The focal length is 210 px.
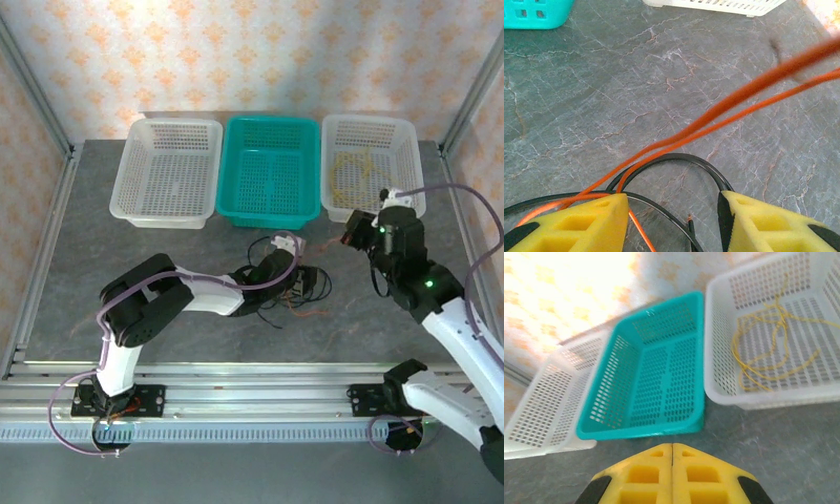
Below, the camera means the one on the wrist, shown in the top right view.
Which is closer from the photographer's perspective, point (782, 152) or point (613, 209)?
point (613, 209)

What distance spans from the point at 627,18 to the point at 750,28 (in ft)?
0.571

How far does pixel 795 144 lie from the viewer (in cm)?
21.2

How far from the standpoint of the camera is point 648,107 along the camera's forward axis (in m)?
0.156

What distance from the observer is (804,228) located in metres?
0.060

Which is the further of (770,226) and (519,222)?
(519,222)

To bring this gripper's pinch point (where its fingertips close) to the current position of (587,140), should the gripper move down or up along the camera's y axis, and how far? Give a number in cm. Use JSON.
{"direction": "up", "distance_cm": 2.6}

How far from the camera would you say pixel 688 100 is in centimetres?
17.6

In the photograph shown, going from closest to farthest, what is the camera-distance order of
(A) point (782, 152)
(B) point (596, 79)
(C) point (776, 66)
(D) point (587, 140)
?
1. (D) point (587, 140)
2. (B) point (596, 79)
3. (A) point (782, 152)
4. (C) point (776, 66)

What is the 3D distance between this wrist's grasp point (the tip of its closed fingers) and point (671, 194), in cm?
4.3

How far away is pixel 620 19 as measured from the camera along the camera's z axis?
183 mm

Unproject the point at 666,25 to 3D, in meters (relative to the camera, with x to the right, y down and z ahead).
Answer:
(-0.003, -0.100, 0.205)

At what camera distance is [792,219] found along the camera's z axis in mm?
65

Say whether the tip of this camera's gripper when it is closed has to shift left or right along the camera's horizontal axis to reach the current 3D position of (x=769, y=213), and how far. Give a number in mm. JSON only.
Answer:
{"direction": "right", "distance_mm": 33}

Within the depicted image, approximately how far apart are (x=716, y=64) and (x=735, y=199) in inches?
6.39

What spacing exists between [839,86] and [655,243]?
35.9 cm

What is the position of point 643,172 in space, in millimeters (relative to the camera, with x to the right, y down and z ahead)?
(-17, 29, 134)

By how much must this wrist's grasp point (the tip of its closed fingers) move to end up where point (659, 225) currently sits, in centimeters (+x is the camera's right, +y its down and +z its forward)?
(-0.7, 2.5, 3.1)

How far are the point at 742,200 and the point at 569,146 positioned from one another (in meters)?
0.099

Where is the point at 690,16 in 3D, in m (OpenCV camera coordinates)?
(0.023, -0.122, 0.228)

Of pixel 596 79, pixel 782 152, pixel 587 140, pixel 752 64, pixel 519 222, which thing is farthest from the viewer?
pixel 752 64

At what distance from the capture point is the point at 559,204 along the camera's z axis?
0.107 metres

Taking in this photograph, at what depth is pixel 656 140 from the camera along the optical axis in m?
0.147

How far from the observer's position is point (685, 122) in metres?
0.165

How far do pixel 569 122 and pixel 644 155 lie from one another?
0.170 feet

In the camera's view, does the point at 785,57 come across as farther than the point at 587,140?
Yes

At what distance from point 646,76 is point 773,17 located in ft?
0.894
